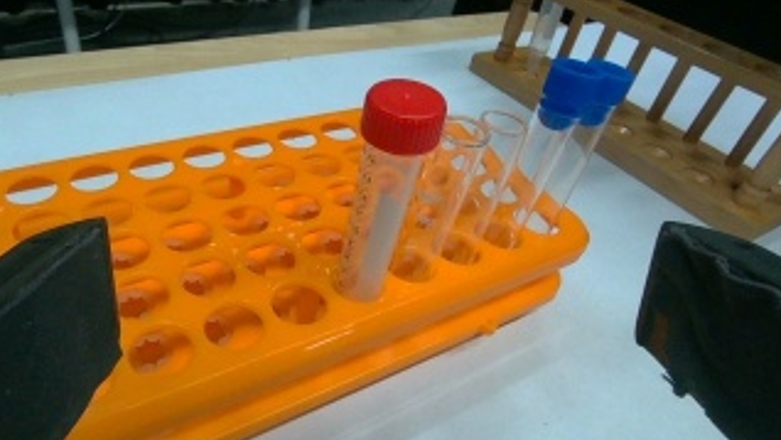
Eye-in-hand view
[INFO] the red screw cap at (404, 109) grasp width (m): 0.019
